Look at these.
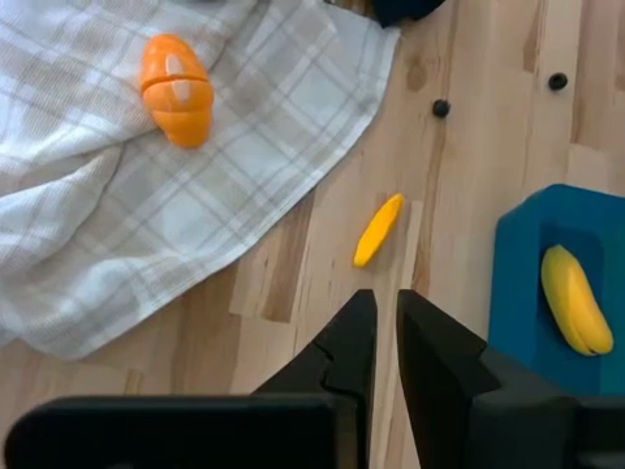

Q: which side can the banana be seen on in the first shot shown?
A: Right
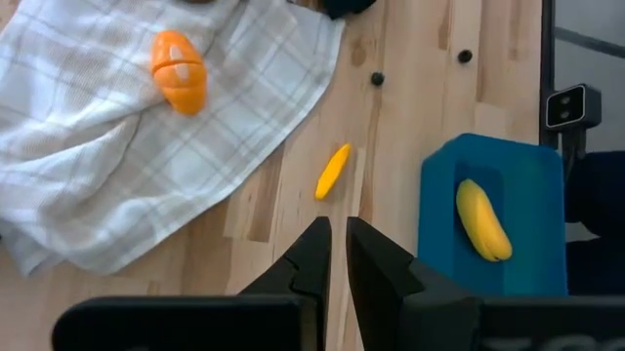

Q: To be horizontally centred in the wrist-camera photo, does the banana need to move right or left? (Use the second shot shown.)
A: Left
